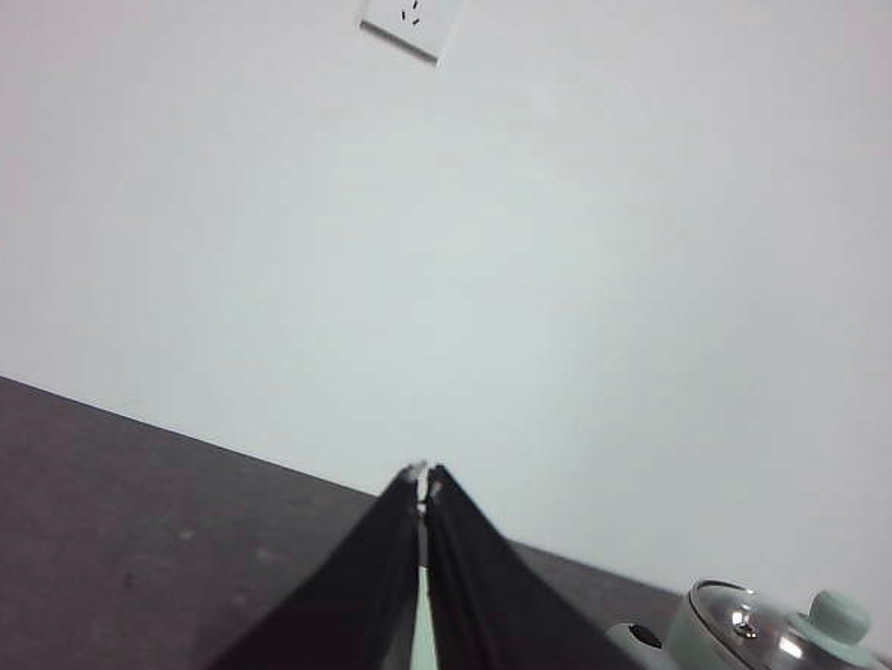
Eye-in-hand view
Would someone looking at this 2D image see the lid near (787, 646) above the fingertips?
no

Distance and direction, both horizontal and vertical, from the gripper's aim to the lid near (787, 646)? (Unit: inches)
right: 8.9 / down: 10.4

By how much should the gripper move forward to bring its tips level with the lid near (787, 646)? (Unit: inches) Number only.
8.8

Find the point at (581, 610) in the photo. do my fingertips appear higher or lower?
higher

